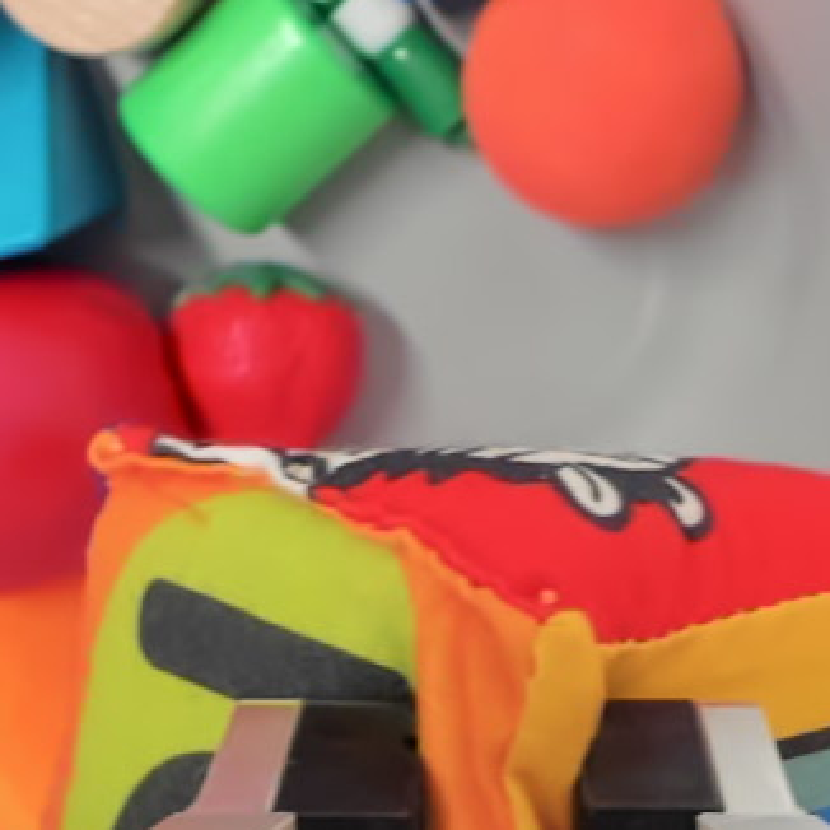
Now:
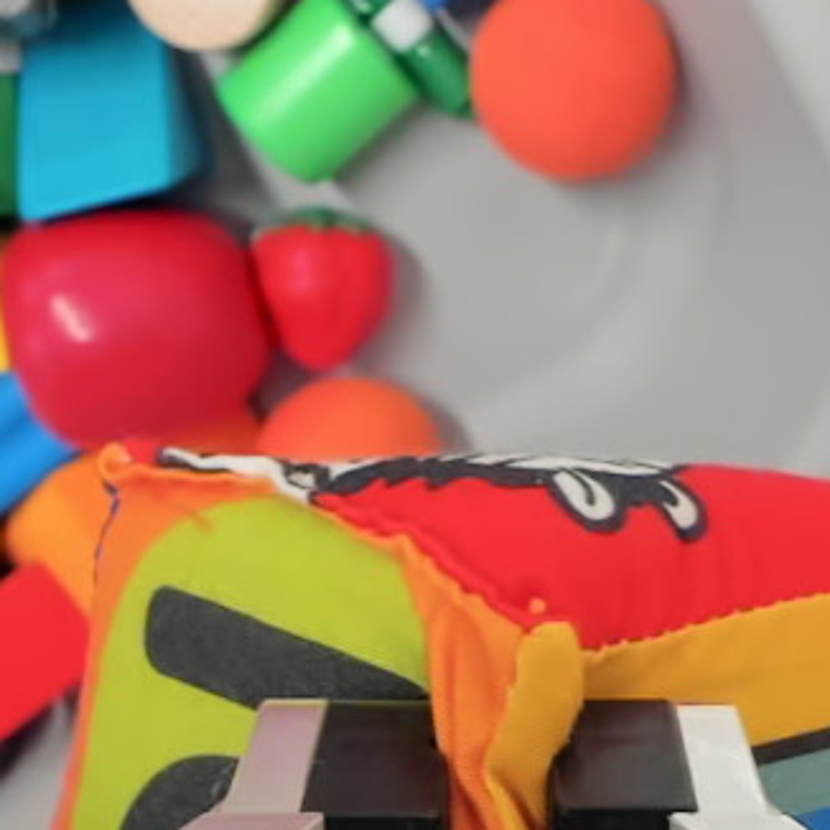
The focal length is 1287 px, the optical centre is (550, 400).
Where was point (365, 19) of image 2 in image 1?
[322, 11]
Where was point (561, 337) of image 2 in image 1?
[583, 420]
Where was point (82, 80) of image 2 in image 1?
out of view
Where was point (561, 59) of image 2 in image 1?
[588, 65]
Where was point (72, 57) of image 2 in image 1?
out of view
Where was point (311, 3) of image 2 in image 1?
out of view
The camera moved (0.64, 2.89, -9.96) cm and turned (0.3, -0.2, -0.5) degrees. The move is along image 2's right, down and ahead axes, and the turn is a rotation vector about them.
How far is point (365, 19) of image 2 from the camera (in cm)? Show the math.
Same point in image 1: (322, 11)
Lens distortion: small
Corrected for the turn = (322, 11) rotated by (-0.3, 0.2, 0.5) degrees = (330, 17)
Disparity in x = 330 - 365 = -35 px
Pixels from centre = 330 - 550 = -220 px
Depth = (focal length * move right - pixels from centre * move ahead) / disparity = (1287 * 0.64 - (-220) * (-9.96)) / (-35) = (823.68 - 2191.2) / (-35) = -1367.52 / (-35) = 39.1 cm
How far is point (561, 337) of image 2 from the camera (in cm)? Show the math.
Same point in image 1: (583, 420)
Lens distortion: small
Corrected for the turn = (583, 420) rotated by (-0.3, 0.2, 0.5) degrees = (587, 427)
Disparity in y = 427 - 337 = 90 px
Pixels from centre = 427 - 400 = 27 px
Depth = (focal length * move down - pixels from centre * move ahead) / disparity = (1287 * 2.89 - 27 * (-9.96)) / 90 = (3719.43 - (-268.92)) / 90 = 3988.35 / 90 = 44.3 cm
